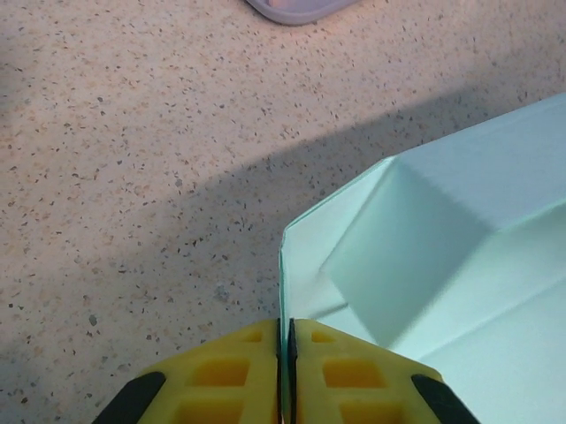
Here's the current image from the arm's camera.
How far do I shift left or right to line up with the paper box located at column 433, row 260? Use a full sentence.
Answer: The lateral offset of the paper box from the gripper fingertips is 4.3 centimeters right.
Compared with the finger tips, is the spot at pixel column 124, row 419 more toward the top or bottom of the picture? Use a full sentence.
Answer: The spot at pixel column 124, row 419 is closer to the bottom edge than the finger tips.
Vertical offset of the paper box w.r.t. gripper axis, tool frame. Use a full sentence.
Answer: The up/down offset of the paper box from the tool axis, in the tool frame, is 1.3 centimeters up.
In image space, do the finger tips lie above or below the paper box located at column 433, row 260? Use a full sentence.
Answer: In the camera image, the finger tips are below the paper box located at column 433, row 260.
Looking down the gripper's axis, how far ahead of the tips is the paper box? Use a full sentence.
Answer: Only counting the approach direction, the paper box is forward of the fingertip plane by 1.8 centimeters.
